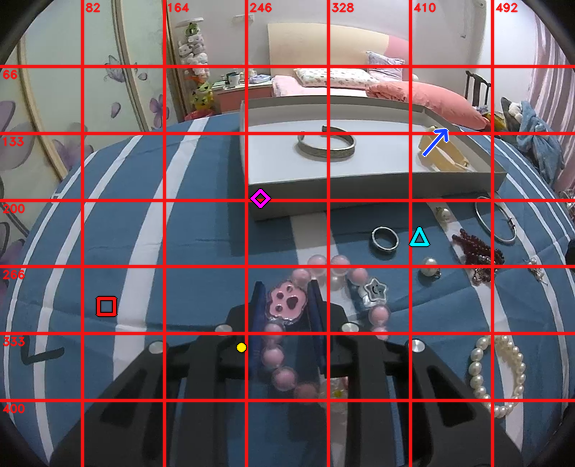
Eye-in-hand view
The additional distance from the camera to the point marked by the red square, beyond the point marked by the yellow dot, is 0.047 m.
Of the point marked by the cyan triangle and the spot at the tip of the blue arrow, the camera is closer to the point marked by the cyan triangle.
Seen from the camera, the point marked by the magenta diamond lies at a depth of 0.146 m.
